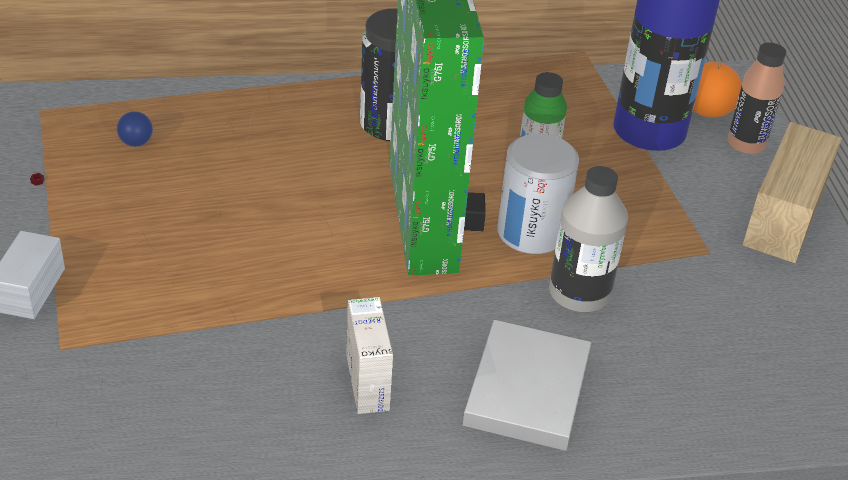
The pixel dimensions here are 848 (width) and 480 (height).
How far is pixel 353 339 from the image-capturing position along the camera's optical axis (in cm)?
118.0

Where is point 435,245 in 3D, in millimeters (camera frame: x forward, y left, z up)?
(1309, -12, -6)

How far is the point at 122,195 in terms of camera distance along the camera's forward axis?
1.401m

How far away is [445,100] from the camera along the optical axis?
1.188 metres

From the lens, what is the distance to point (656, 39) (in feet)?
4.659

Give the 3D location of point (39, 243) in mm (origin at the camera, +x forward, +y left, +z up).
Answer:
(1274, 378, -3)

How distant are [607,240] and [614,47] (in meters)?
0.774

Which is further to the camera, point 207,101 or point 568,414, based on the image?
point 207,101

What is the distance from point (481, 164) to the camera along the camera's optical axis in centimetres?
147.7

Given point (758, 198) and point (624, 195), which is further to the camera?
point (624, 195)

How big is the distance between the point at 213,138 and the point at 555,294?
445 mm

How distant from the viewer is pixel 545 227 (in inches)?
52.75

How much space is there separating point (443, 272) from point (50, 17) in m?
0.781

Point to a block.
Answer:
(791, 192)

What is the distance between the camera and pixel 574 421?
1205 millimetres

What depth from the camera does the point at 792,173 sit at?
1379 mm

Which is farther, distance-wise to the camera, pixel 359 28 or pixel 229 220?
pixel 359 28

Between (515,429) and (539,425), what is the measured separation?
22 millimetres
